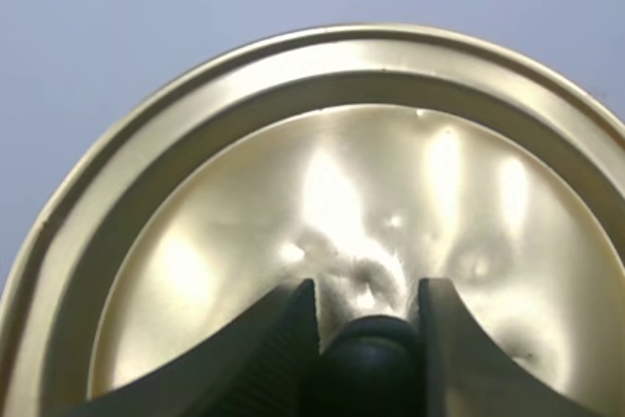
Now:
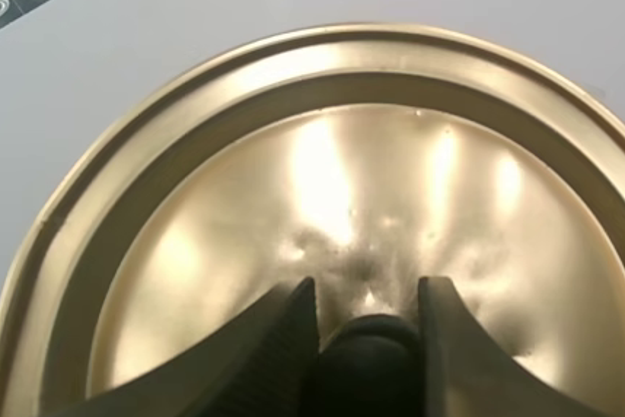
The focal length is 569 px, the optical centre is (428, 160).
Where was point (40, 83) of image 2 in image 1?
out of view
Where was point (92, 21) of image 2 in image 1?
out of view
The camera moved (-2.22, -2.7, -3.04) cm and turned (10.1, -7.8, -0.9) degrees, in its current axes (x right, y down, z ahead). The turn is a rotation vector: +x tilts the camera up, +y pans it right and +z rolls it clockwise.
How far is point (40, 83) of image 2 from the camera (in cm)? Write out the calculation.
Match in image 1: out of view, so can't triangulate
Depth ≈ 31.3 cm
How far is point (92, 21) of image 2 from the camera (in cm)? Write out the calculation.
Match in image 1: out of view, so can't triangulate
Depth ≈ 32.5 cm
